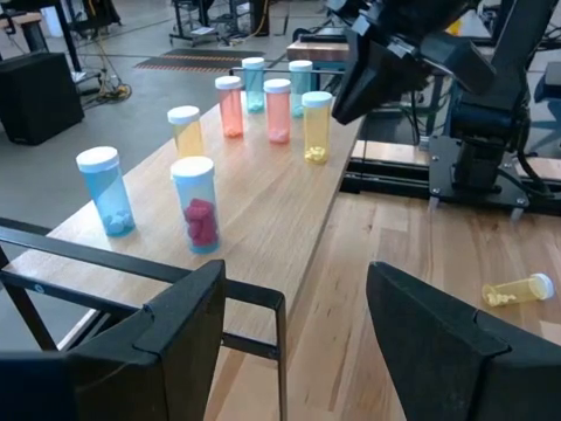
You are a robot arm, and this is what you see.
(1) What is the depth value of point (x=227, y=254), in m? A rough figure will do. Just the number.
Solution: 0.25
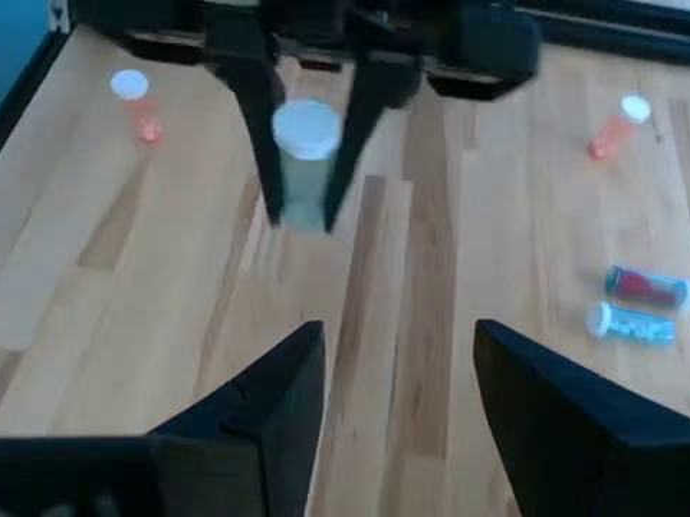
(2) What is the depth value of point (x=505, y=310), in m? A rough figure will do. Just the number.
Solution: 0.37
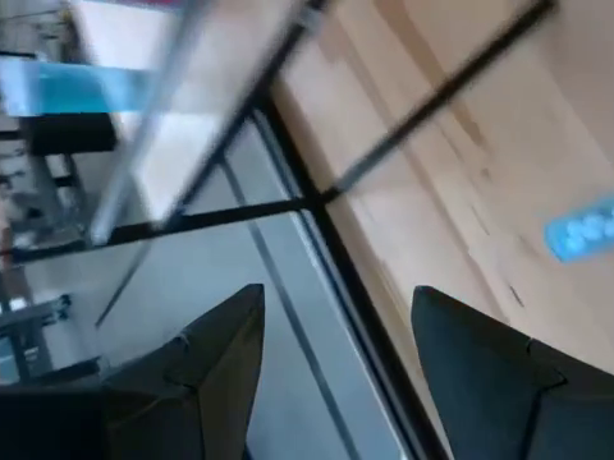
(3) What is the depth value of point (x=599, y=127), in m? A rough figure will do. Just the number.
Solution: 0.19
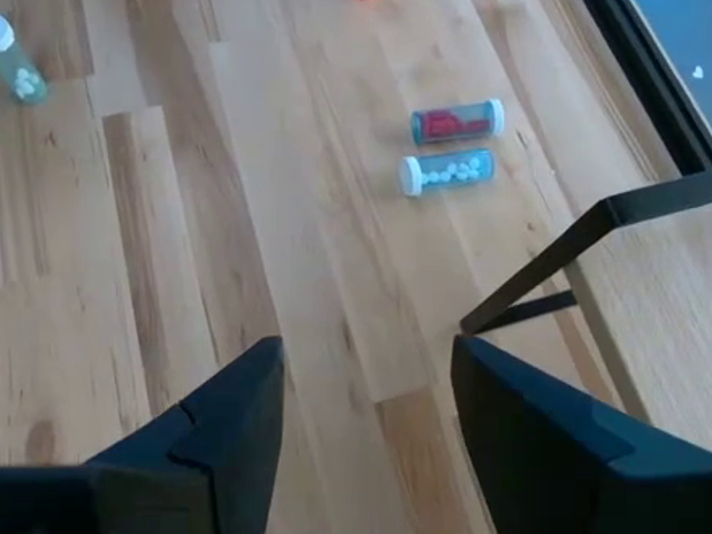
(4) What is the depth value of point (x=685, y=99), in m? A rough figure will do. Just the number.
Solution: 0.41
